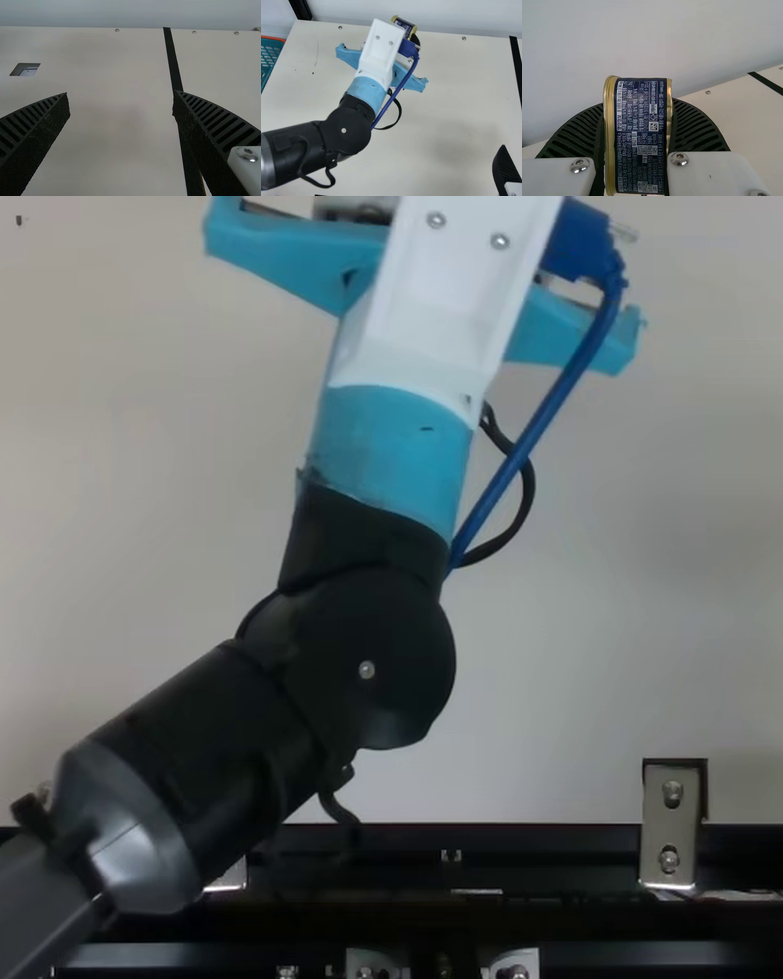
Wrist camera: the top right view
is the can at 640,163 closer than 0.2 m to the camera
yes

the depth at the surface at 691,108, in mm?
Around 111 mm.

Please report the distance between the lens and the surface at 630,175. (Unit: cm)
It's about 10.6 cm away.

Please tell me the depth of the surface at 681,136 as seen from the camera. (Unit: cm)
Depth: 8.6 cm.

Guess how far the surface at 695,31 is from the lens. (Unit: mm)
Around 408 mm.

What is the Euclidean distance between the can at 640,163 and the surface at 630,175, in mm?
Somewhere around 10 mm.

